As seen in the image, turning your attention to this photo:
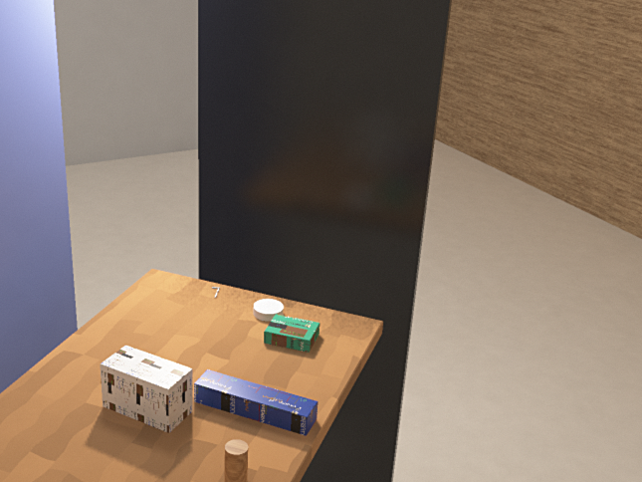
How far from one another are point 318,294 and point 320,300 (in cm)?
1.5

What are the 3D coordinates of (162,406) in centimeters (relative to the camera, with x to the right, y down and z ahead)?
(-23.5, 24.7, 123.1)

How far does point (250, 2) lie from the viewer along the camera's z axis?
1682mm

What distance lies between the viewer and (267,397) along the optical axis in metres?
1.285

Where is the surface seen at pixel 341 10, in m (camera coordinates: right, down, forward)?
(0.040, -0.449, 1.628)

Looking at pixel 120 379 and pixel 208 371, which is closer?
pixel 120 379

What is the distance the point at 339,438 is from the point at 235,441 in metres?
0.925

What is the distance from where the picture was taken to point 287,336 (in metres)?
1.472

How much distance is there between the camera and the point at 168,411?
1.229m

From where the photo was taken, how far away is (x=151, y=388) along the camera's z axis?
1228mm

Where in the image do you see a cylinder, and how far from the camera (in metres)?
(236,463), 1.133 metres

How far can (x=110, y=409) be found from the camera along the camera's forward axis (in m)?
1.287

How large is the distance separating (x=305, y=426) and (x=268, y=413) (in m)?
0.061

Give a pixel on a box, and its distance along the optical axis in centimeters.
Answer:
[146,388], 123.3 centimeters

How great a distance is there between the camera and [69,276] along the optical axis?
1.805 m

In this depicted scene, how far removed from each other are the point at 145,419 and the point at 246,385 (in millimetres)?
163

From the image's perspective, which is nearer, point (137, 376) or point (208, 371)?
point (137, 376)

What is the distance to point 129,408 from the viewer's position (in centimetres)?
126.6
